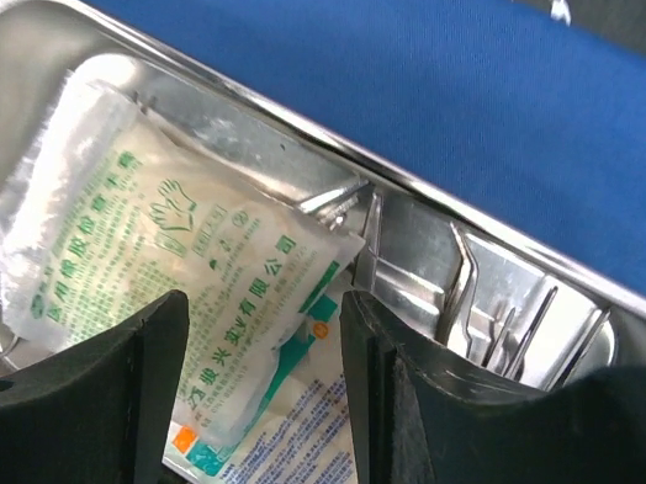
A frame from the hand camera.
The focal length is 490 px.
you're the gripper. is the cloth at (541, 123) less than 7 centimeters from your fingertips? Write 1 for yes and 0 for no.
0

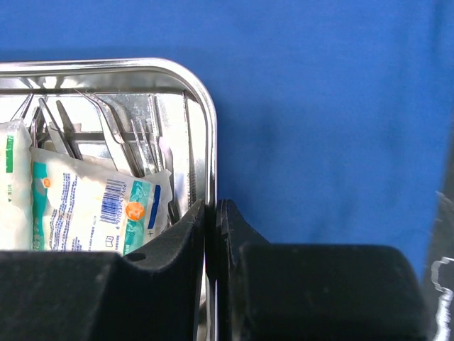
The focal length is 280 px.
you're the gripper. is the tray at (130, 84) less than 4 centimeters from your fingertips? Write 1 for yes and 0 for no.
0

